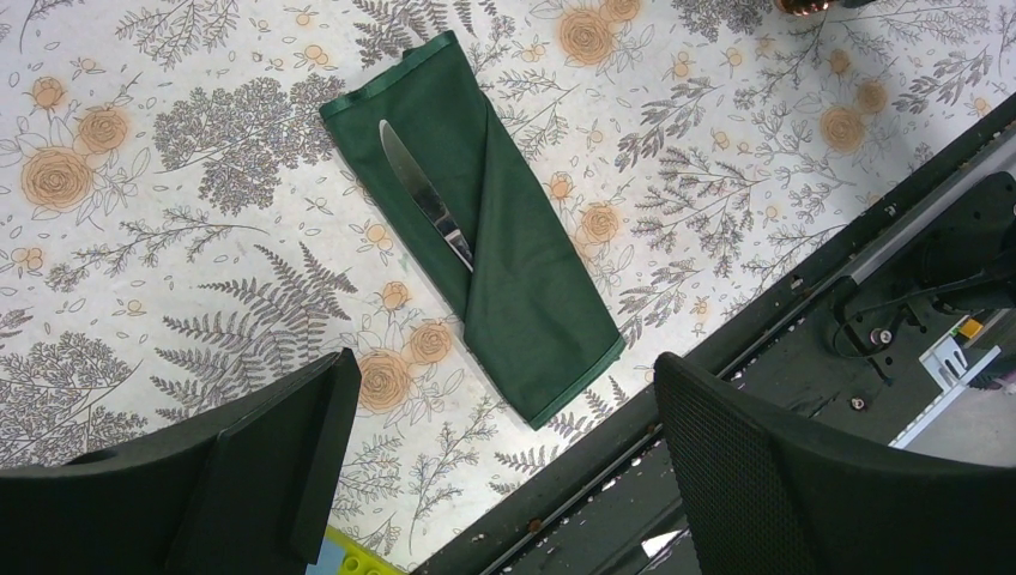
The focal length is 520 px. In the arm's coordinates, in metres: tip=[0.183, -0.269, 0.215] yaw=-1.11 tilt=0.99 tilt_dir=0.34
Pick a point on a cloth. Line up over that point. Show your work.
Cloth: pixel (544, 342)
Going straight down, the gripper lands at: (456, 351)
Gap right in the image ~ 0.055 m
Gap up in the image ~ 0.006 m
Image right, in the arm's axes = (cos(yaw), sin(yaw)) = (cos(-1.11), sin(-1.11)) = (0.445, -0.896)
Image up, in the arm's axes = (-sin(yaw), cos(yaw)) = (0.896, 0.445)
Move = gap right * image right + gap up * image up = 0.055 * (0.445, -0.896) + 0.006 * (0.896, 0.445) = (0.030, -0.047) m
Goal = tip + move = (0.183, -0.269) + (0.030, -0.047) = (0.213, -0.316) m
Distance to move = sqrt(0.030**2 + (-0.047)**2) = 0.056 m
Lined up already (within 0.02 m)? 0.056 >= 0.02, so no
